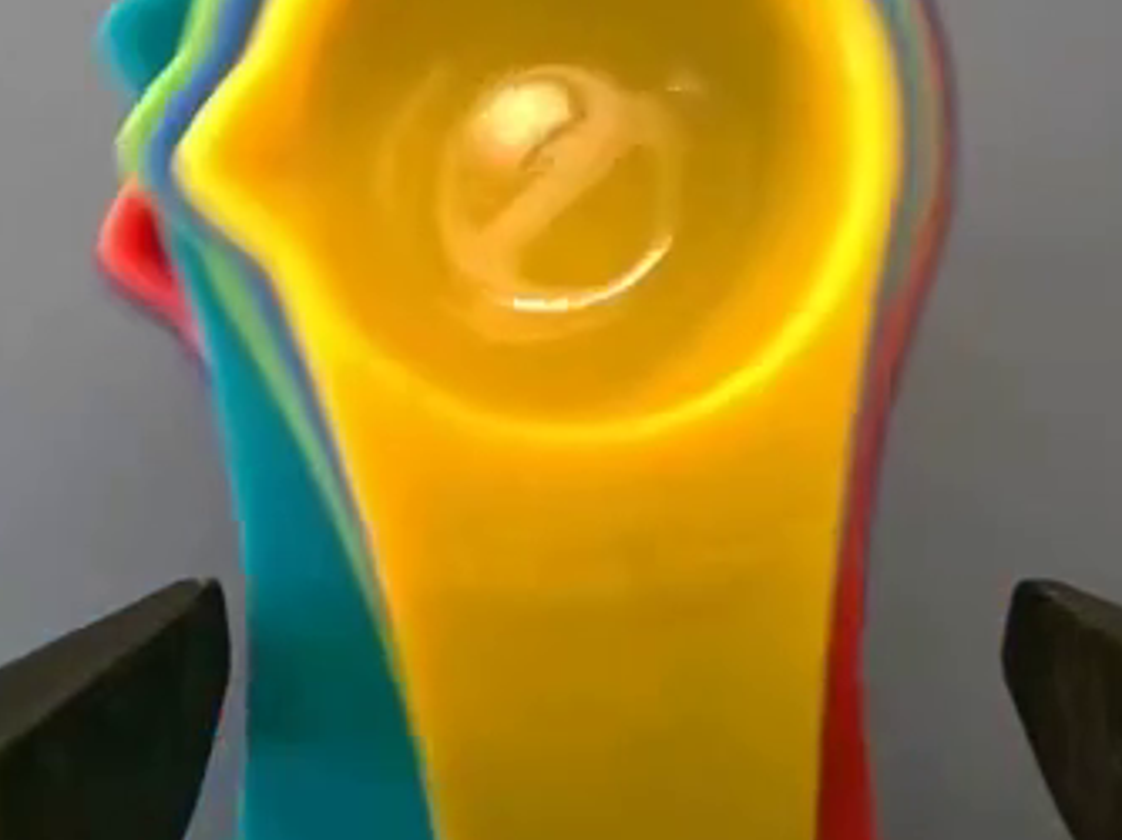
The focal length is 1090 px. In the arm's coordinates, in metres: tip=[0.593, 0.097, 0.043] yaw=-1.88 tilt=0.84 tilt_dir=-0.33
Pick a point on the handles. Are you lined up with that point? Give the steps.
Handles: pixel (582, 730)
Where the gripper would land if lowered vertically: (624, 625)
Gap right in the image ≈ -0.006 m
Gap up in the image ≈ -0.014 m
Image right, in the arm's axes = (cos(yaw), sin(yaw)) = (cos(-1.88), sin(-1.88)) = (-0.304, -0.953)
Image up, in the arm's axes = (-sin(yaw), cos(yaw)) = (0.953, -0.304)
Move = gap right · image right + gap up · image up = -0.006 · (-0.304, -0.953) + (-0.014) · (0.953, -0.304) = (-0.012, 0.010) m
New position = tip + move = (0.593, 0.097) + (-0.012, 0.010) = (0.581, 0.107) m
Distance to move = √((-0.012)² + 0.010²) = 0.016 m
Lined up (within 0.02 m)? 0.016 < 0.02, so yes
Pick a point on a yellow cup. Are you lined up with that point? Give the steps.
Yellow cup: pixel (566, 142)
Where the gripper would land if lowered vertically: (624, 625)
Gap right in the image ≈ -0.007 m
Gap up in the image ≈ 0.035 m
Image right, in the arm's axes = (cos(yaw), sin(yaw)) = (cos(-1.88), sin(-1.88)) = (-0.304, -0.953)
Image up, in the arm's axes = (-sin(yaw), cos(yaw)) = (0.953, -0.304)
Move = gap right · image right + gap up · image up = -0.007 · (-0.304, -0.953) + 0.035 · (0.953, -0.304) = (0.035, -0.004) m
New position = tip + move = (0.593, 0.097) + (0.035, -0.004) = (0.628, 0.093) m
Distance to move = √(0.035² + (-0.004)²) = 0.035 m
Lined up (within 0.02 m)? 0.035 ≥ 0.02, so no
